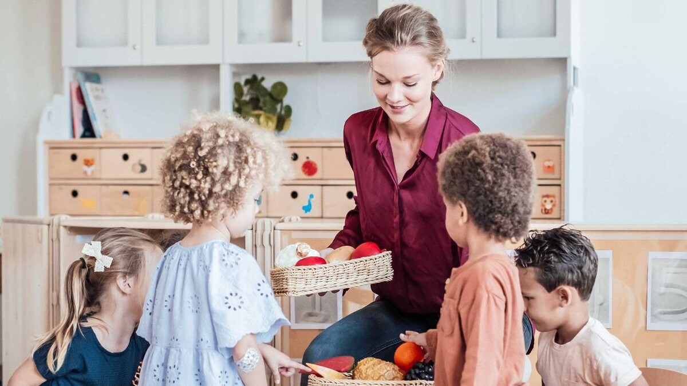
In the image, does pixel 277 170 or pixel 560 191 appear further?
pixel 560 191

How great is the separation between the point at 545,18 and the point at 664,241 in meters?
1.87

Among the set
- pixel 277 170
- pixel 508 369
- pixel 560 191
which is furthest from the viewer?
pixel 560 191

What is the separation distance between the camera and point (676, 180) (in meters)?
3.89

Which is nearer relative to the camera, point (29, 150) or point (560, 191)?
point (560, 191)

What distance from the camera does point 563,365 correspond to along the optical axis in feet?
5.82

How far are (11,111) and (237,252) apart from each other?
11.2ft

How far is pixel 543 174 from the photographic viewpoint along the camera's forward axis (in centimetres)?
357

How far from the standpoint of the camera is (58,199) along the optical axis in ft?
13.2

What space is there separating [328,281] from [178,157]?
0.43m

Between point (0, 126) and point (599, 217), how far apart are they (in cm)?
344

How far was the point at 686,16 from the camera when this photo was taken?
3857 mm

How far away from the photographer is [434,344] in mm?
1614

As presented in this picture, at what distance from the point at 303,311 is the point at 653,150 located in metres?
2.43

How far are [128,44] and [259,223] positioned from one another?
7.07 feet

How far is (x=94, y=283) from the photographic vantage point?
2064mm

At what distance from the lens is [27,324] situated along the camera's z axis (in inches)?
101

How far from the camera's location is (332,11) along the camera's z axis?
391cm

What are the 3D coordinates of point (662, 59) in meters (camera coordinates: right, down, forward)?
(1.64, -0.69, 3.88)

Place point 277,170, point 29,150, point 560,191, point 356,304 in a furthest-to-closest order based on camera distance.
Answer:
point 29,150 > point 560,191 > point 356,304 > point 277,170

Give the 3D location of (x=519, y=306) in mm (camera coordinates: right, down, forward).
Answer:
(323, 209, 1378)

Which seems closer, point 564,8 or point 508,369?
point 508,369

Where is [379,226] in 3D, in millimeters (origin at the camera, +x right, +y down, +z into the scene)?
(88, 83, 1845)
